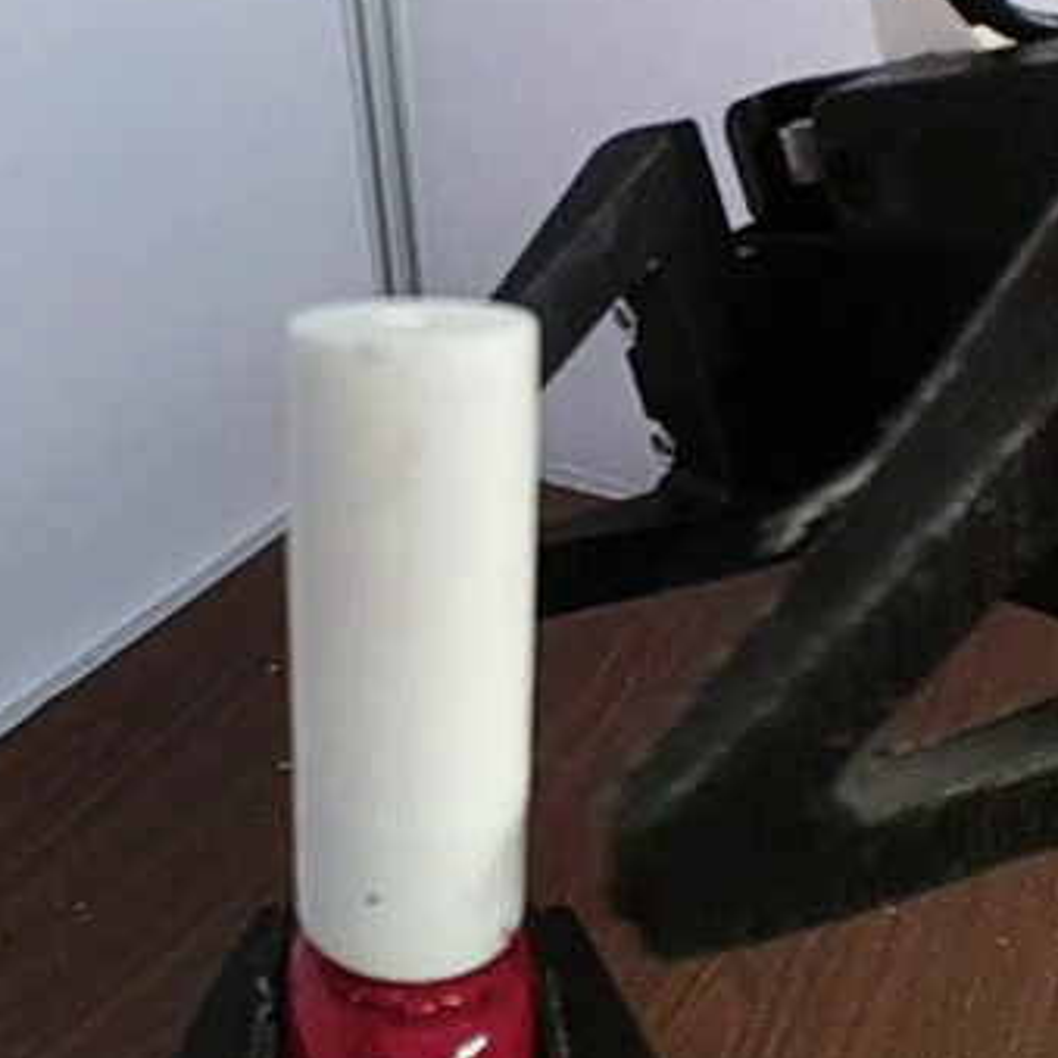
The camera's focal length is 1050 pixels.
**What gripper opening do I need for the white cap at (410, 391)?**
15 mm.

**depth from camera for the white cap at (410, 391)**
57 mm.

